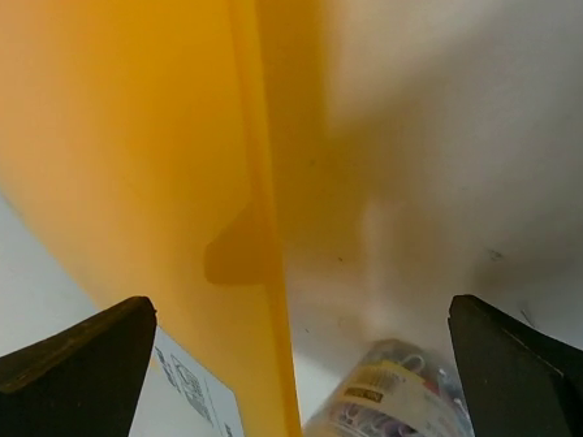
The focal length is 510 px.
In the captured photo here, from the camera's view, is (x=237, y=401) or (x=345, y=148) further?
(x=237, y=401)

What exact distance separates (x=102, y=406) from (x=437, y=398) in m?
0.114

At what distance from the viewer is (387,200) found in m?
0.149

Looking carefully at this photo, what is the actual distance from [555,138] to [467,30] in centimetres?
2.8

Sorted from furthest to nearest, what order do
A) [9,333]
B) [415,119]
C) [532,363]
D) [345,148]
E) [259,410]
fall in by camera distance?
[9,333], [259,410], [345,148], [415,119], [532,363]

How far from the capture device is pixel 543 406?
8.4 centimetres

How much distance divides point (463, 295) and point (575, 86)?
0.062 meters

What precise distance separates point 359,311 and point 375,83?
0.104 m

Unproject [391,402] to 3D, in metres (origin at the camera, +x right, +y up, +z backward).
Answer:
(0.035, -0.065, -0.176)

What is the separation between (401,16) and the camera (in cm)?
10.8

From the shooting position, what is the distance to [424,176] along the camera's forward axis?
133mm

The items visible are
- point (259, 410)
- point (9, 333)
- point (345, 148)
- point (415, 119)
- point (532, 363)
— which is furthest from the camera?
point (9, 333)

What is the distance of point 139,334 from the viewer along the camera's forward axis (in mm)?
139

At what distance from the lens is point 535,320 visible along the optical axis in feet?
0.458

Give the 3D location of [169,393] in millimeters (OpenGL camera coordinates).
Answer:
(-105, -150, -438)

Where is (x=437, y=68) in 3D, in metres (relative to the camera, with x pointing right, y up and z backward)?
(0.032, 0.032, -0.110)

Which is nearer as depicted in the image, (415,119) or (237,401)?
(415,119)

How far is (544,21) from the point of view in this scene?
0.292 ft

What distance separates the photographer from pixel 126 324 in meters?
0.131

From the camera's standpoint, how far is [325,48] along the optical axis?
0.127 meters

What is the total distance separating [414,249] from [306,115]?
0.052 meters

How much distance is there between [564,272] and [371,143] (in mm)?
59

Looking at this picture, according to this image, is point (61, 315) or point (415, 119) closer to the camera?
point (415, 119)
